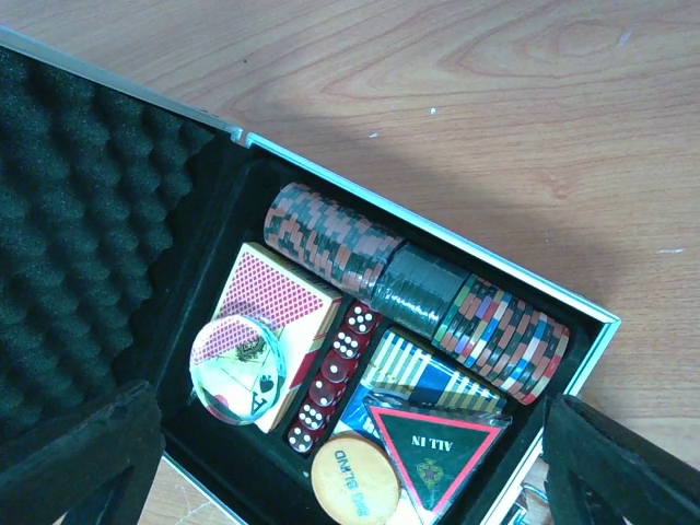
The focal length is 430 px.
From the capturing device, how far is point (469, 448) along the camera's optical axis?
19.2cm

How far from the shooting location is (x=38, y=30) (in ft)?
1.15

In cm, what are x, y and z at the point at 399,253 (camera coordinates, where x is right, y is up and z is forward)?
(2.4, 0.3, 20.3)

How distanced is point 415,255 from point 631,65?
0.444ft

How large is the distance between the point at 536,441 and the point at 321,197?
15.2cm

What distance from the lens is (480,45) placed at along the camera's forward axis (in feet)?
0.73

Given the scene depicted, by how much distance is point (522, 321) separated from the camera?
182 millimetres

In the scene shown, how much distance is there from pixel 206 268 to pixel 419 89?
0.514 feet

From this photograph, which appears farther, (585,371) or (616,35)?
(616,35)

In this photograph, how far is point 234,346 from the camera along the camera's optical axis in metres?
0.24

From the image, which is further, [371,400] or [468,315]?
[371,400]

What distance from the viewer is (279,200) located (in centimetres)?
22.2

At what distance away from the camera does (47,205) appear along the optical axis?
0.17 m

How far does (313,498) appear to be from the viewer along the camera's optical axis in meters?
0.26

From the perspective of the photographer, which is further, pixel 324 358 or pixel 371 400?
pixel 324 358

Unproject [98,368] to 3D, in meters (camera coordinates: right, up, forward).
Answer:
(-0.146, -0.063, 0.247)

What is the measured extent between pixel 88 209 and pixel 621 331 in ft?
0.84
